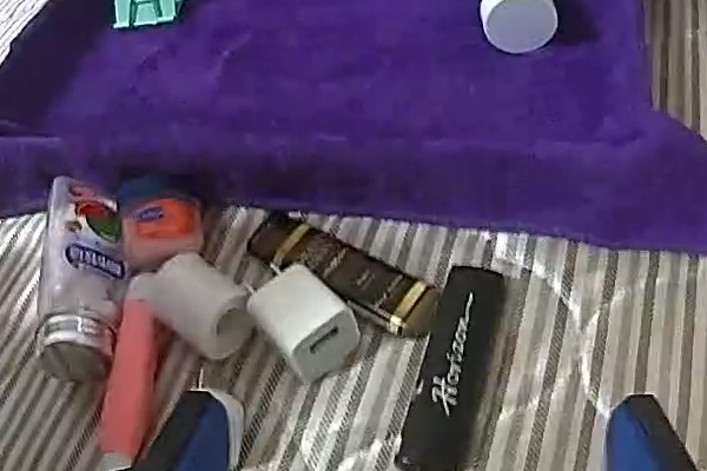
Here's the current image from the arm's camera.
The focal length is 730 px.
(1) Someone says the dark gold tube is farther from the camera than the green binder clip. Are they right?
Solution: no
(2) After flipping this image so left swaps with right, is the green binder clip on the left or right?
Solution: right
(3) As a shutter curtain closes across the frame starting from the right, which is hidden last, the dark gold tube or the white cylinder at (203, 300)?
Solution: the white cylinder
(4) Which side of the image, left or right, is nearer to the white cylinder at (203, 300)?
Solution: left
